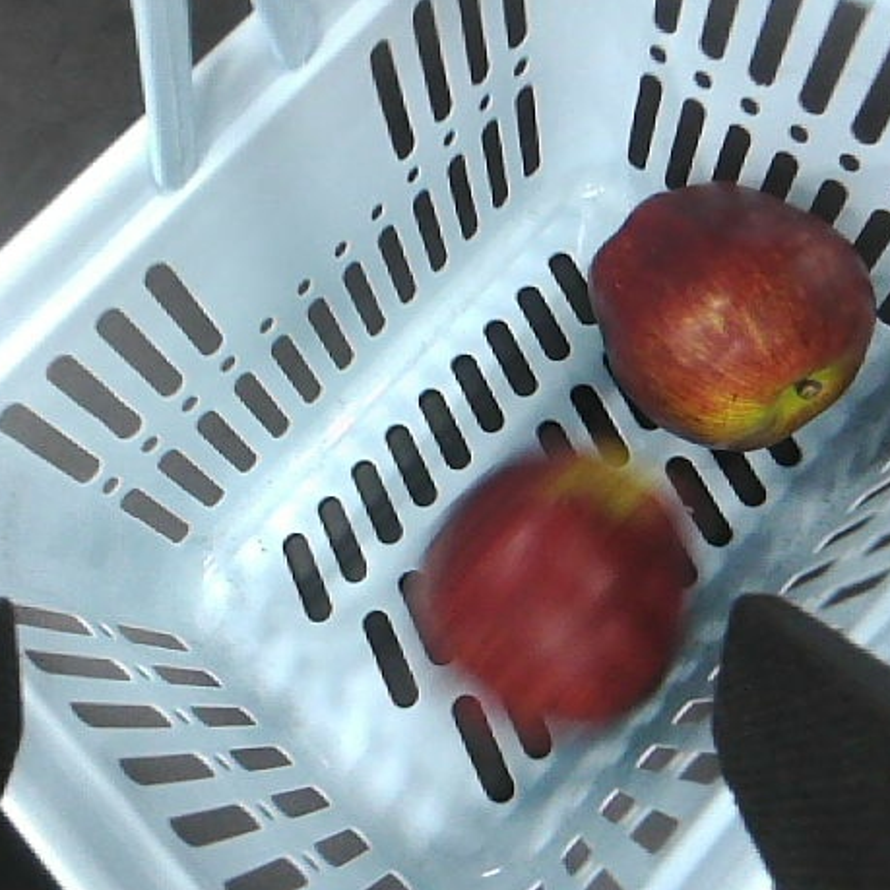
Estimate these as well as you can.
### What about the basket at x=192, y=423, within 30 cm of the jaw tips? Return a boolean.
true

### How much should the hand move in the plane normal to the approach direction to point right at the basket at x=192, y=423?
5.3 cm left, then 3.1 cm down

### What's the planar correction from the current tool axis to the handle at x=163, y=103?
4.4 cm left, then 6.2 cm up

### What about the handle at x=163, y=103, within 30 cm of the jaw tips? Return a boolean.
true

